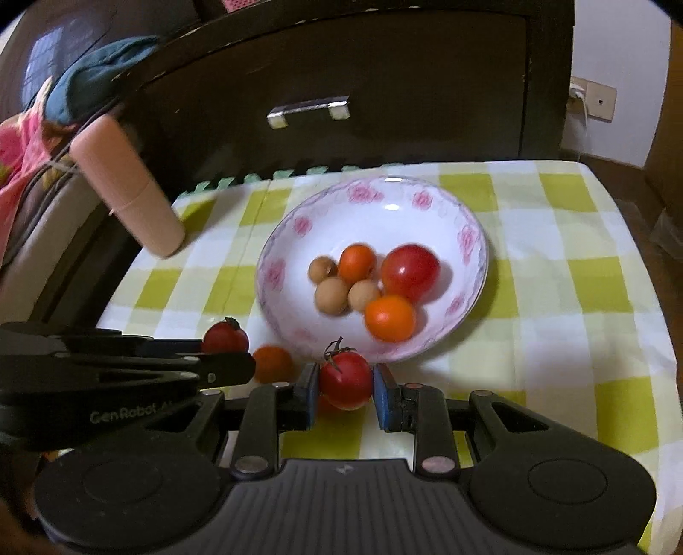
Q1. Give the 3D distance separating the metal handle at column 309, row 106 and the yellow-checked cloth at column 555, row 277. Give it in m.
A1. about 0.286 m

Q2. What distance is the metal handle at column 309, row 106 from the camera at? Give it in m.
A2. about 0.287 m

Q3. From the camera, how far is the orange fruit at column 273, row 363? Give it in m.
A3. about 0.219 m

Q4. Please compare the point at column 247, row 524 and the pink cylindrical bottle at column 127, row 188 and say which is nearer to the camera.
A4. the point at column 247, row 524

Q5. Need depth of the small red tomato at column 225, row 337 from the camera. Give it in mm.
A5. about 171 mm

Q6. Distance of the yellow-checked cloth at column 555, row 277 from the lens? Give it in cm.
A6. about 22.1 cm

